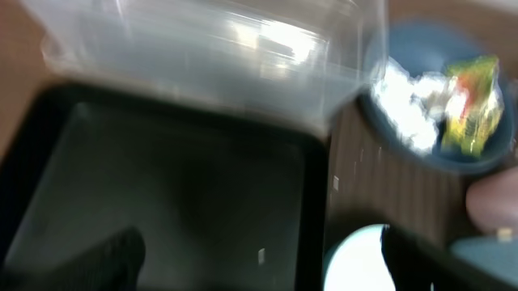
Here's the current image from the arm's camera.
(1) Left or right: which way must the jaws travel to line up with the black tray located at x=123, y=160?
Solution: Left.
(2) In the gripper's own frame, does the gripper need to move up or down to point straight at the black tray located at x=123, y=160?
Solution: Down.
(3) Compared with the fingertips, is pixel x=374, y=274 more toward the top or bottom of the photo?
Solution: Bottom.
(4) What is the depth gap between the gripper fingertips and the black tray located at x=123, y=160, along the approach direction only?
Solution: 15.3 centimeters.
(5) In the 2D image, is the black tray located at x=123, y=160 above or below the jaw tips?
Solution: Above.
